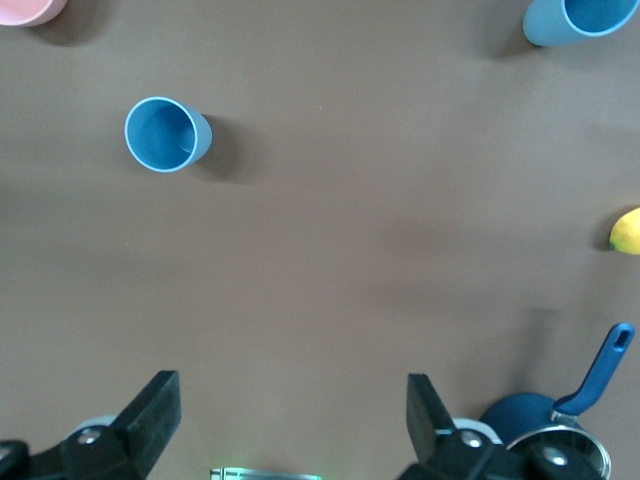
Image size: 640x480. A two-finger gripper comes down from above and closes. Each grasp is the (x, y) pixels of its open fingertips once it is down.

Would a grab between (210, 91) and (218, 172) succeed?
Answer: No

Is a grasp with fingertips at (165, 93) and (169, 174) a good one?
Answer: Yes

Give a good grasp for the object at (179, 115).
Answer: [[171, 94], [180, 173]]

